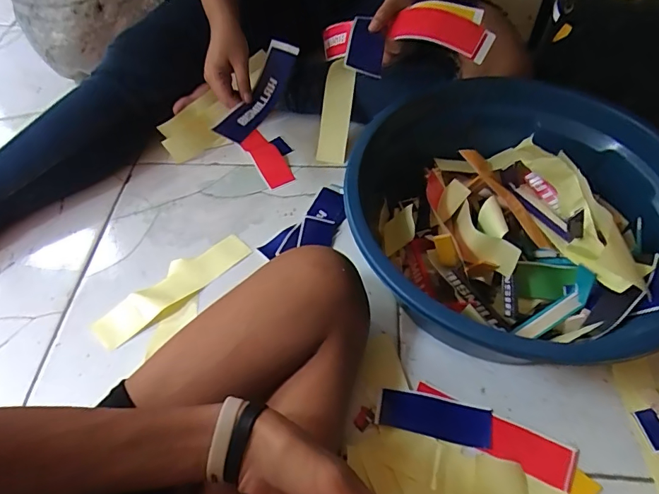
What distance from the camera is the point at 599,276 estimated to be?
1.493 ft

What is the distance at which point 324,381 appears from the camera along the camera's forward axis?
41.1cm

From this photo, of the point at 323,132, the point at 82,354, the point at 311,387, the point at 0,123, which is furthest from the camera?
the point at 0,123

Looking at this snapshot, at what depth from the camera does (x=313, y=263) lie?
43.5 cm

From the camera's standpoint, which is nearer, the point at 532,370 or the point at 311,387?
the point at 311,387

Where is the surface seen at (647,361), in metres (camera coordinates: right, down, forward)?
(0.337, 0.122, 0.486)

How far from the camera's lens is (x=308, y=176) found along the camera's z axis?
0.663m

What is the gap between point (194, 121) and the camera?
0.701 metres

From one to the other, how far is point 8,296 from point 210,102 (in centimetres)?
37.9

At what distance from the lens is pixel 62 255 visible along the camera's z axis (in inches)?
24.00

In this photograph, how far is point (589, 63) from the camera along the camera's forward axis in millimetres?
586

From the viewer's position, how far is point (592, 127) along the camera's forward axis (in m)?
0.540

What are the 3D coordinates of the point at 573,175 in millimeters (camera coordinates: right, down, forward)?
(270, -79, 507)

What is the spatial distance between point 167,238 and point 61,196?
0.618 feet

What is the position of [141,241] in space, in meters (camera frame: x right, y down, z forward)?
(-0.252, -0.007, 0.614)

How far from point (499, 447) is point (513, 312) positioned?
138 millimetres

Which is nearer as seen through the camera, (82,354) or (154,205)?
(82,354)

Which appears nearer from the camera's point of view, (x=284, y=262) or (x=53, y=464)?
(x=53, y=464)

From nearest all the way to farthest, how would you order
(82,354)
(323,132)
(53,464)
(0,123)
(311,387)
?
(53,464) → (311,387) → (82,354) → (323,132) → (0,123)

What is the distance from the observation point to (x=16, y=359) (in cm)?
52.5

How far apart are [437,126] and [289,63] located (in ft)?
0.812

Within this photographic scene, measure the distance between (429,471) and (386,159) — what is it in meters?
0.346

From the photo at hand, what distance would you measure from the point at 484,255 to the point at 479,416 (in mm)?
166
